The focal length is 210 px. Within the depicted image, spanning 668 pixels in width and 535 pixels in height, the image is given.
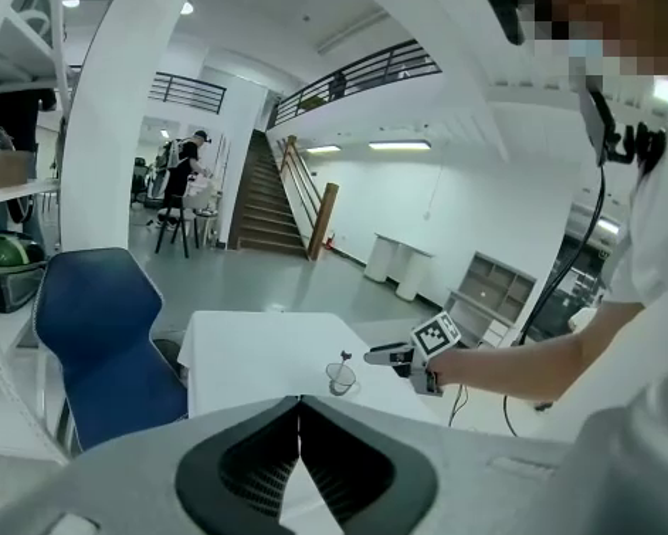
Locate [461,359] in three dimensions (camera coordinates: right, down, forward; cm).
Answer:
(24.9, 16.9, 36.4)

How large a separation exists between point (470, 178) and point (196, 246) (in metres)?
3.958

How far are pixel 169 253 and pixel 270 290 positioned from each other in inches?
49.00

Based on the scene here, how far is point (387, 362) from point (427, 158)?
13.080ft

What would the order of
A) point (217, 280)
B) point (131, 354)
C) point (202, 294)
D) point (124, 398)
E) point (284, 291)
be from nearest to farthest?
point (124, 398), point (131, 354), point (202, 294), point (217, 280), point (284, 291)

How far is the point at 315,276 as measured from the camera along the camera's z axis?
9.413 feet

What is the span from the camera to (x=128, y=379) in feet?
1.541

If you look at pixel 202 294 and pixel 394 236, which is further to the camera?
pixel 394 236

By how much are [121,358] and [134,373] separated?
95 millimetres

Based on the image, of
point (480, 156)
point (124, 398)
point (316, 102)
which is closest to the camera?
point (124, 398)

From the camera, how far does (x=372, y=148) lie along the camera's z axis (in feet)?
14.279

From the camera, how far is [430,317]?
2824mm

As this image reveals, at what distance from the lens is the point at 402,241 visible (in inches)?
146.40

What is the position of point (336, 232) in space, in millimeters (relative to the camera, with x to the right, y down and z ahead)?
(71, -815, 4926)

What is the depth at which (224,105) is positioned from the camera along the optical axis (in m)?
4.836

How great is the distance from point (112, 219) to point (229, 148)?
2.721m

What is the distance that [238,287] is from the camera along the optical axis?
6.020 feet

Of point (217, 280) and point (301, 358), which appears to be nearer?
point (301, 358)

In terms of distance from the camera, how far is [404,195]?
375.6cm

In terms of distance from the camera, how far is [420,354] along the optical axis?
387mm

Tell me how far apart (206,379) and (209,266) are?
1.913m

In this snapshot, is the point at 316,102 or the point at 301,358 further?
the point at 316,102

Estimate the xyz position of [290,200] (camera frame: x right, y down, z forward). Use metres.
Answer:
(-0.903, -1.427, 4.419)
